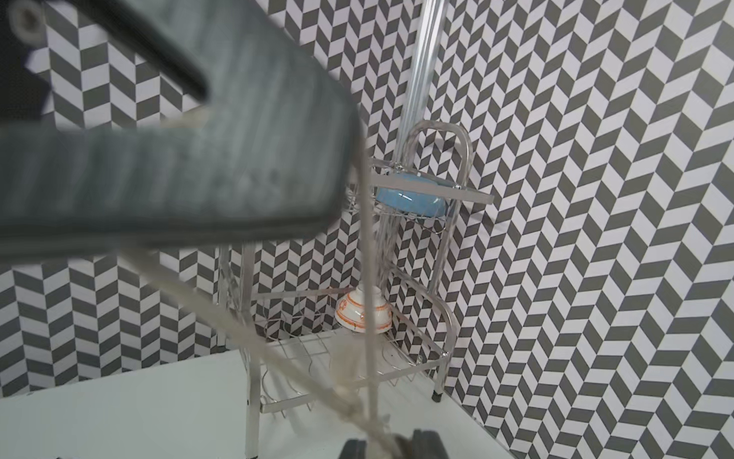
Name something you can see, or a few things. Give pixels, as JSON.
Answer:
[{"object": "drawstring", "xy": [366, 255]}]

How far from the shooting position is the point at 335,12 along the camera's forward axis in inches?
21.92

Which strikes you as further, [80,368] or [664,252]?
[80,368]

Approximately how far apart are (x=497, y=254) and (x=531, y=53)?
273 mm

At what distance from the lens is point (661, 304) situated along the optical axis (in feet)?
1.254

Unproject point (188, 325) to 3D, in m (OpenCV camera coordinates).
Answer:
(-0.308, 0.156, 0.556)

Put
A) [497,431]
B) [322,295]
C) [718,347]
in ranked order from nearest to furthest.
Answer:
[718,347], [497,431], [322,295]

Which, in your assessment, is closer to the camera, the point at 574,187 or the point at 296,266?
the point at 574,187

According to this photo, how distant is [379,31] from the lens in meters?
0.608

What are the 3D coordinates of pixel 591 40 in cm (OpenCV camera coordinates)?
(27.6, -21.7, 44.1)

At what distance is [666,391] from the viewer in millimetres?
379

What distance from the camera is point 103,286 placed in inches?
18.60

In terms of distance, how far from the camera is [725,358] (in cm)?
34.3

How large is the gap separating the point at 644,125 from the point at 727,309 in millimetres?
197

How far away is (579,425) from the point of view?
0.444 m

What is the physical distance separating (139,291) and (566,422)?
64.6 cm

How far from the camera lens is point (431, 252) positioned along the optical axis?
64.0 centimetres

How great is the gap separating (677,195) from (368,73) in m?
0.473
